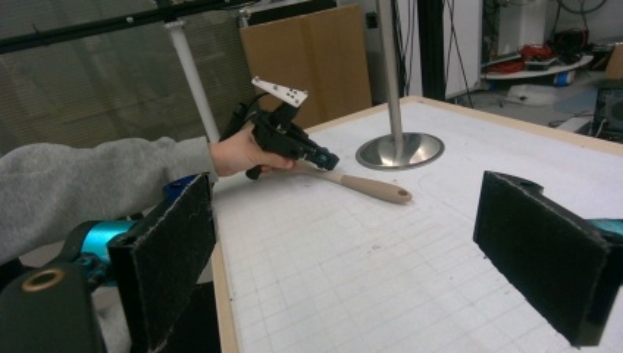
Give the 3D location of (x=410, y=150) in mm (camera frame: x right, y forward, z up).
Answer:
(163, 524, 41)

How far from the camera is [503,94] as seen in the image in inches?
109.37

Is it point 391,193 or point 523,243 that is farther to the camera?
point 391,193

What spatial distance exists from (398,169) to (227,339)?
334 millimetres

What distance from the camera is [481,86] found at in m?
2.942

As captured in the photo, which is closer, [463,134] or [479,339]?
[479,339]

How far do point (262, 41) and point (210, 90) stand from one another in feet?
2.925

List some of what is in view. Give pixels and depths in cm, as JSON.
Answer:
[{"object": "beige wooden-handled utensil", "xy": [368, 186], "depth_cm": 44.2}]

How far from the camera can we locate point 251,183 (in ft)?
1.855

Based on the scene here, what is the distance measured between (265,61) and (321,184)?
172.2cm

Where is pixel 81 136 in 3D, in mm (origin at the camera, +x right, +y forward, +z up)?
(-1801, 2487, 314)

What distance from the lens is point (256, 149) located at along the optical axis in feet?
1.593

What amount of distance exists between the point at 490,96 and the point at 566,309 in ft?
10.565

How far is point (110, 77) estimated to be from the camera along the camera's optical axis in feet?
7.936

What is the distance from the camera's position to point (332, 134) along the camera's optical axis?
2.300 ft

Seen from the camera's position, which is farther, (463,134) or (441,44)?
(441,44)

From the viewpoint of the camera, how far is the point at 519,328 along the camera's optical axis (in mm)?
236

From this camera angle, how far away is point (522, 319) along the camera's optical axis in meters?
0.241
